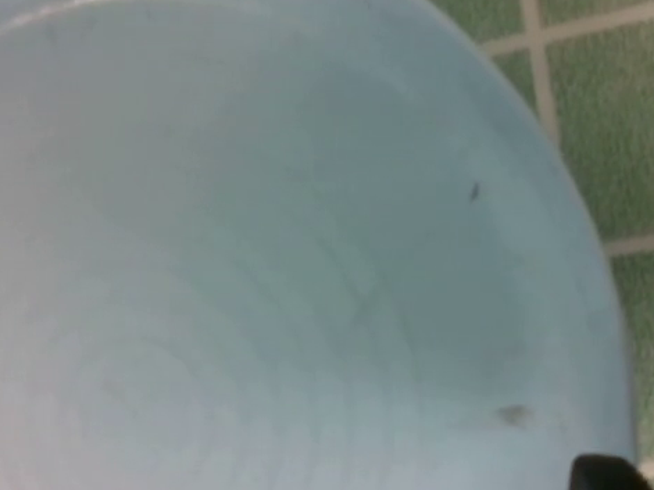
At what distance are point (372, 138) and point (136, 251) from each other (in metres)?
0.056

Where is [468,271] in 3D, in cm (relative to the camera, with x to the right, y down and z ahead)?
(2.8, 0.5, 16.6)

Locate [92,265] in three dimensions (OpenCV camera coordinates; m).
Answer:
(-0.051, 0.005, 0.182)

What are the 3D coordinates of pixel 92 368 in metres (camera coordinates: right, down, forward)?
(-0.051, 0.027, 0.182)

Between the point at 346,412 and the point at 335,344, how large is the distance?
14 millimetres

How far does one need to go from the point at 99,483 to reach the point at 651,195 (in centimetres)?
12.9

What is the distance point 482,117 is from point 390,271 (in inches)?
1.38

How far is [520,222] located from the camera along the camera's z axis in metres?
0.164

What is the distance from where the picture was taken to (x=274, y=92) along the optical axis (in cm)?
17.4

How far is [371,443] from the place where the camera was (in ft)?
0.555

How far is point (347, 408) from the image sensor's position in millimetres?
170

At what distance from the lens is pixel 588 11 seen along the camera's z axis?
17.0 cm

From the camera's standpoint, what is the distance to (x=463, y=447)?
165 millimetres

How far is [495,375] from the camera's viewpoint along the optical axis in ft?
0.541

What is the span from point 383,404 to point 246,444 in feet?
0.100

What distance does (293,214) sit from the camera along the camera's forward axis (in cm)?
17.4

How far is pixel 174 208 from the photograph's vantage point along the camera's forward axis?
0.178 m

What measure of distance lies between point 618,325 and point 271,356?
69mm
